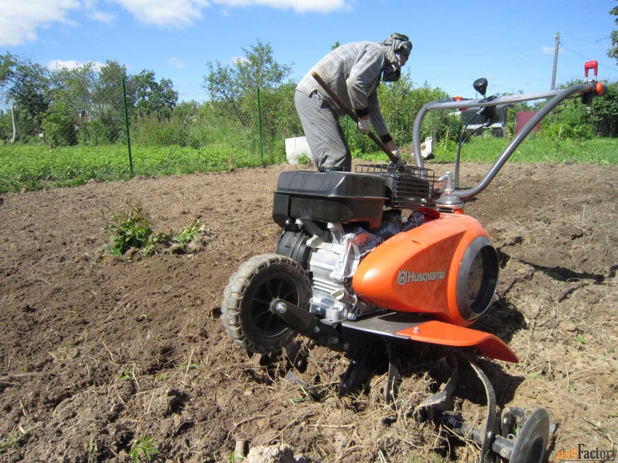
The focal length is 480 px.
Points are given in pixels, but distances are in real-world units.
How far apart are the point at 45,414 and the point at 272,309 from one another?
1.33 m

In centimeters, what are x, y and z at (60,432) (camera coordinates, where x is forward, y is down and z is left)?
(234, 99, 122)

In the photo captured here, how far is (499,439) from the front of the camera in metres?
2.37

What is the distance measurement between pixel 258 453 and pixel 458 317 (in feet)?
5.07

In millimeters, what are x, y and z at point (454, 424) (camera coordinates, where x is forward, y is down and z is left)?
(2609, 1054, -792)

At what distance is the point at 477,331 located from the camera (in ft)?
8.36

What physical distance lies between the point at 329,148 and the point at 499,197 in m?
4.86

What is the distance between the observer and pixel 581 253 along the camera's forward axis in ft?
15.9

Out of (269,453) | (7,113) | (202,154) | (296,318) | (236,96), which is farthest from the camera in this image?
(7,113)

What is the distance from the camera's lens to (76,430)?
233cm

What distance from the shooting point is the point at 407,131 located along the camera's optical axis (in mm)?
16812

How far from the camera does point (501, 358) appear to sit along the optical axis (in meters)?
2.68

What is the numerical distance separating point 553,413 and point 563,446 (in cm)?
24

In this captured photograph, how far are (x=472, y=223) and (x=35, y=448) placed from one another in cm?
276

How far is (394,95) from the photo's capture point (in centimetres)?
1588

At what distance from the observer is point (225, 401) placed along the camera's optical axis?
2.77m

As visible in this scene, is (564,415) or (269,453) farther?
(564,415)

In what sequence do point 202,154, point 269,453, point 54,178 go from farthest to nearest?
point 202,154 → point 54,178 → point 269,453

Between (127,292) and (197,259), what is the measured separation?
873mm

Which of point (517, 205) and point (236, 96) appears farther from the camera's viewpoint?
point (236, 96)

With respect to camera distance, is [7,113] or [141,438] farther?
[7,113]

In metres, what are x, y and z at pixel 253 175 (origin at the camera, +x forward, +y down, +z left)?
(10.55, -1.23, 1.23)

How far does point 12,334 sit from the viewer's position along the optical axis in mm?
3377
